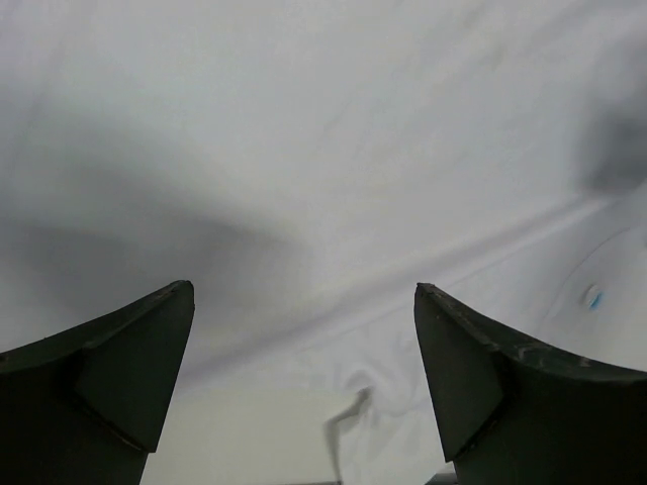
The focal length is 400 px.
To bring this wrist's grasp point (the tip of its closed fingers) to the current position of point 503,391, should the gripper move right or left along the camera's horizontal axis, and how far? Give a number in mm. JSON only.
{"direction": "right", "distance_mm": 42}

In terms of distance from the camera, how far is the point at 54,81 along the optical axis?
176mm

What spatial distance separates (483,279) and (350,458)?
0.679 ft

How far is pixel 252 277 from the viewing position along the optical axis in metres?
0.254

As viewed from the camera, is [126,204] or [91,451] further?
[126,204]

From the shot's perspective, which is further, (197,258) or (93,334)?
(197,258)

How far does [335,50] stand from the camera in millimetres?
219

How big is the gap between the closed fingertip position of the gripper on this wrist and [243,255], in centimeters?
10.5

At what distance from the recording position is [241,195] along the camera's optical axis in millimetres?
231

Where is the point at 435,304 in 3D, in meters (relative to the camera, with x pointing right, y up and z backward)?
(0.037, -0.018, -0.122)

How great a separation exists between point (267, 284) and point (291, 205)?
2.17 inches

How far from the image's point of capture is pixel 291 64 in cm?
21.3

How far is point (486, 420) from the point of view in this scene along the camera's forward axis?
0.280 feet

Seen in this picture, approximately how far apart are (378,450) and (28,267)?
334mm

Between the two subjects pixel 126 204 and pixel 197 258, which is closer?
pixel 126 204

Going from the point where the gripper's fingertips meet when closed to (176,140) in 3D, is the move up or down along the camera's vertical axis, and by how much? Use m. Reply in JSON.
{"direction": "up", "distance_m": 0.072}

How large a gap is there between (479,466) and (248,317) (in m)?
0.194

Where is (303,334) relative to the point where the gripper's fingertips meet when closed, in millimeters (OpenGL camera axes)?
(-3, -48, -141)

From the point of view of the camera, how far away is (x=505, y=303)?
1.221ft

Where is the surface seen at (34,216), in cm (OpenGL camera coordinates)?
(-13.8, 1.5, -19.3)

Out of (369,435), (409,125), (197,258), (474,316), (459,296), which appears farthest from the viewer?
(369,435)

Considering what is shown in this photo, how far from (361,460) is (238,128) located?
0.327m

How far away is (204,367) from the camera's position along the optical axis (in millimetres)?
267

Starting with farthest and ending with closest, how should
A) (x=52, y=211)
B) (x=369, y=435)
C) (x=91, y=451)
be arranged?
(x=369, y=435) > (x=52, y=211) > (x=91, y=451)

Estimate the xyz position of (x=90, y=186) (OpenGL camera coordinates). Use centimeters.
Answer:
(-11.3, 3.0, -19.8)

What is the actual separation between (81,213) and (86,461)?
5.94 inches

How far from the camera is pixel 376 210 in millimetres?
272
